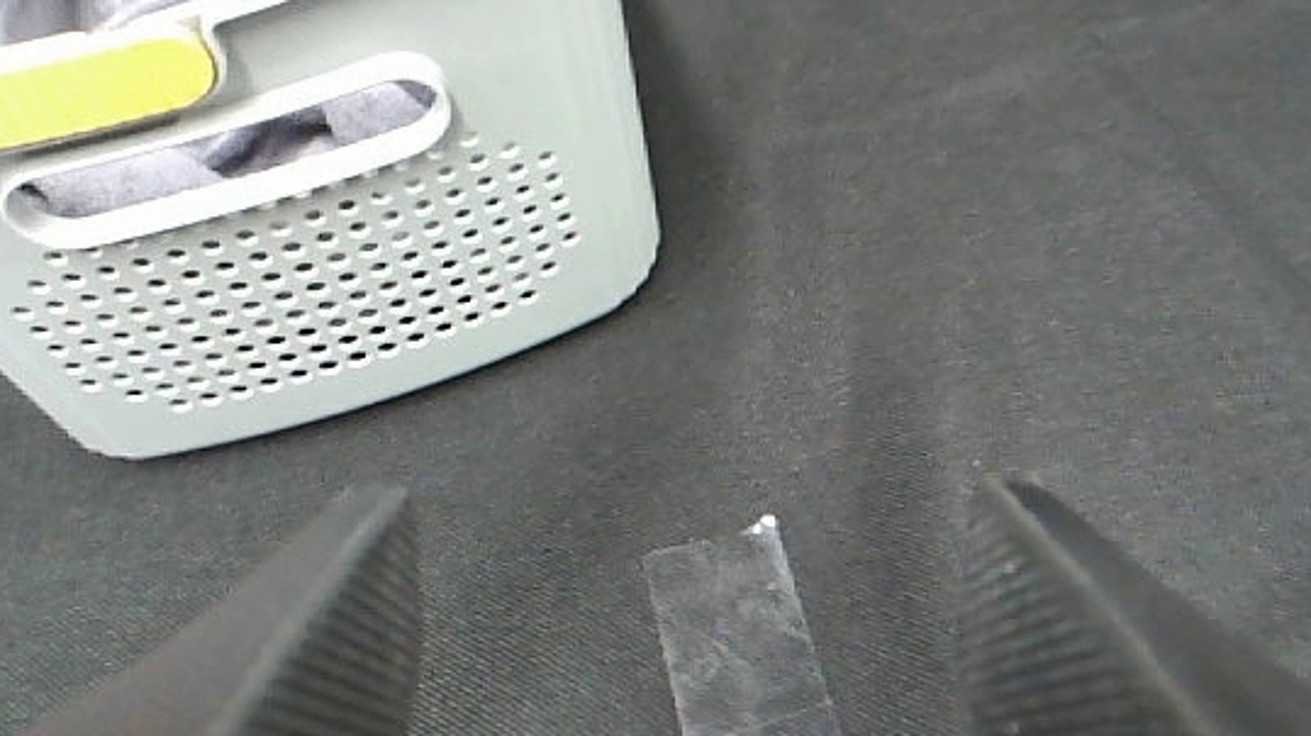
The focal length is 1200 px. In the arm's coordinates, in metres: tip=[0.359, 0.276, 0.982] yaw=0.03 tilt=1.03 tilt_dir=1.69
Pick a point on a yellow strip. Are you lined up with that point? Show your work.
Yellow strip: pixel (57, 98)
Where the gripper would land if lowered straight down: below the picture
Offset right in the picture ≈ -0.164 m
Offset up in the picture ≈ 0.163 m
Picture right, in the arm's axes = (cos(yaw), sin(yaw)) = (cos(0.03), sin(0.03)) = (1.000, 0.030)
Picture up, in the arm's axes = (-sin(yaw), cos(yaw)) = (-0.030, 1.000)
Move = offset right × picture right + offset up × picture up = -0.164 × (1.000, 0.030) + 0.163 × (-0.030, 1.000) = (-0.169, 0.158) m
Goal = tip + move = (0.359, 0.276) + (-0.169, 0.158) = (0.190, 0.434) m
Distance to move = √((-0.169)² + 0.158²) = 0.231 m
Lined up (within 0.02 m)? 0.231 ≥ 0.02, so no
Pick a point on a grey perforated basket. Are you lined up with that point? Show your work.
Grey perforated basket: pixel (376, 244)
Where the gripper would land if lowered straight down: below the picture
Offset right in the picture ≈ -0.118 m
Offset up in the picture ≈ 0.185 m
Picture right, in the arm's axes = (cos(yaw), sin(yaw)) = (cos(0.03), sin(0.03)) = (1.000, 0.030)
Picture up, in the arm's axes = (-sin(yaw), cos(yaw)) = (-0.030, 1.000)
Move = offset right × picture right + offset up × picture up = -0.118 × (1.000, 0.030) + 0.185 × (-0.030, 1.000) = (-0.124, 0.181) m
Goal = tip + move = (0.359, 0.276) + (-0.124, 0.181) = (0.235, 0.457) m
Distance to move = √((-0.124)² + 0.181²) = 0.219 m
Lined up (within 0.02 m)? 0.219 ≥ 0.02, so no
